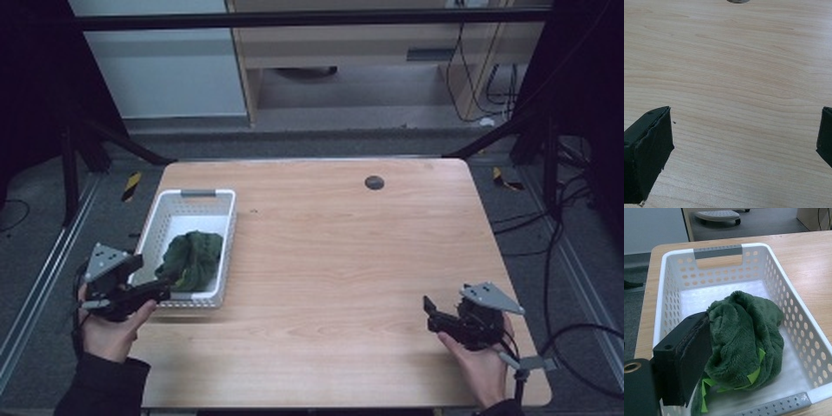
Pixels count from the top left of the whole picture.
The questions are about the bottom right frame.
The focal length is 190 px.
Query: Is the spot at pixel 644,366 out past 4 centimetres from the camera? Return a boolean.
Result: True
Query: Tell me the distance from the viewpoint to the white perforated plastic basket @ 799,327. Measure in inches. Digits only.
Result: 9.1
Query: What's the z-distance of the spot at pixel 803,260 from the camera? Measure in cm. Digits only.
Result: 41.3
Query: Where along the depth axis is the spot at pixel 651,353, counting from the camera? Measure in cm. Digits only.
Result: 27.8
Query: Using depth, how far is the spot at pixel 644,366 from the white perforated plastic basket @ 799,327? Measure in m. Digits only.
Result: 0.203
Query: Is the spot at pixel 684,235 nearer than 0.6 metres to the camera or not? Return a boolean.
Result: False
